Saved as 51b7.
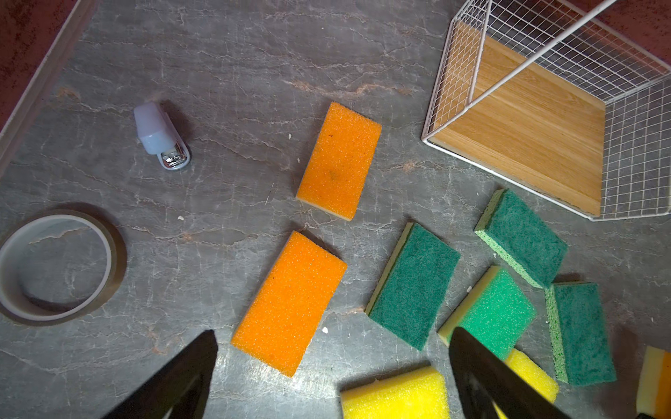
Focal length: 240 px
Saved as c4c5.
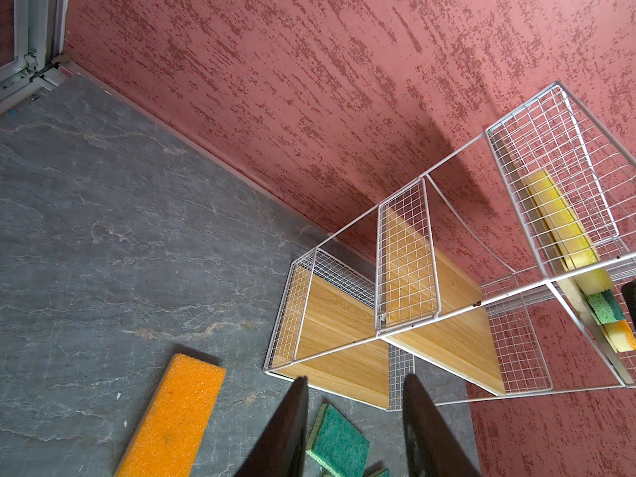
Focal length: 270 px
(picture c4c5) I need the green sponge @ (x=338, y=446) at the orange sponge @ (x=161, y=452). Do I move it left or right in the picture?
left

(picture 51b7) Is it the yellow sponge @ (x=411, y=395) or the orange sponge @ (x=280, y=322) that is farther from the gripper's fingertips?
yellow sponge

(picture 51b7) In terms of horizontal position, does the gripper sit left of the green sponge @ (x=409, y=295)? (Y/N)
Y

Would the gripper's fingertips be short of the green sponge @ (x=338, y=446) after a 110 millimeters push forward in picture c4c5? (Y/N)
Y

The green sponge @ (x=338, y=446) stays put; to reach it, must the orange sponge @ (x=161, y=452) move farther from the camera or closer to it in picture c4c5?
farther

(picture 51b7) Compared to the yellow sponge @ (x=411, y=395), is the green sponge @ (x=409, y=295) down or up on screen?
up

